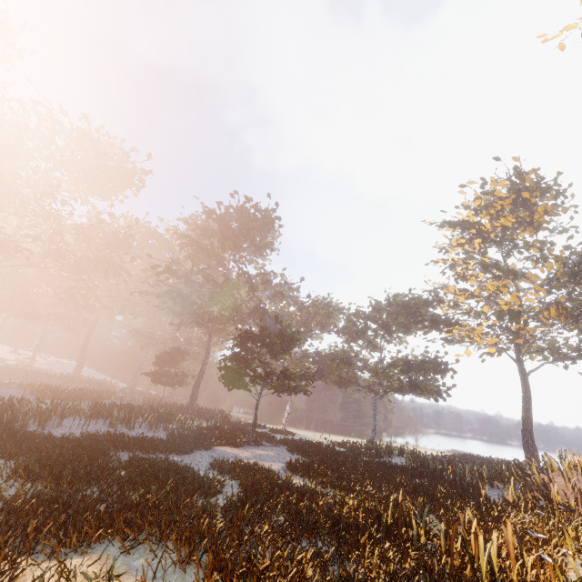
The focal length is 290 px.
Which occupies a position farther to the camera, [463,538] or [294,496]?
[294,496]

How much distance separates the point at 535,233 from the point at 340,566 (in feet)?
124

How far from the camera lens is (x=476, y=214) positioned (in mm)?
34625

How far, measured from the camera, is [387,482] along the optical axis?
1322 cm

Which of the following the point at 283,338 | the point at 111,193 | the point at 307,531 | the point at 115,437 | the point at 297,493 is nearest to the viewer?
the point at 307,531

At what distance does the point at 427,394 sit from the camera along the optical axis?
107ft

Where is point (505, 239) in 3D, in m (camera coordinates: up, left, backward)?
(6.07, -25.30, -34.38)

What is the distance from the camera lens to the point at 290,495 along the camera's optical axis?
9.45 metres

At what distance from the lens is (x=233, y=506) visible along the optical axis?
25.7 feet

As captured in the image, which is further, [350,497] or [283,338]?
[283,338]

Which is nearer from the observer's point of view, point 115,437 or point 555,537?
point 555,537

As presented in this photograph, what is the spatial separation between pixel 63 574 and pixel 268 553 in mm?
3744

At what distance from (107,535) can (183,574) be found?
2083 millimetres

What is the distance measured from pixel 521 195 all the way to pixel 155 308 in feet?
175

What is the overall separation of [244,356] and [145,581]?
16.4 m

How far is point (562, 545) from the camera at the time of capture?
8820 millimetres

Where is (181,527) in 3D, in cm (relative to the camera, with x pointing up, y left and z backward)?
(-522, 241, -641)

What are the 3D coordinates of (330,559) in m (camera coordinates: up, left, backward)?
(-5.40, -0.79, -5.84)

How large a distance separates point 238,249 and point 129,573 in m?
33.7

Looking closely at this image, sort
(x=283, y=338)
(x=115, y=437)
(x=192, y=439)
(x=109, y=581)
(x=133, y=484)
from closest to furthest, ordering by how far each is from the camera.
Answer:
(x=109, y=581) → (x=133, y=484) → (x=115, y=437) → (x=192, y=439) → (x=283, y=338)

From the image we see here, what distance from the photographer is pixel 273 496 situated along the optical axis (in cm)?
892

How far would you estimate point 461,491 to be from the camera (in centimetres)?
1386

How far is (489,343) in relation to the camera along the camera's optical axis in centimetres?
3231
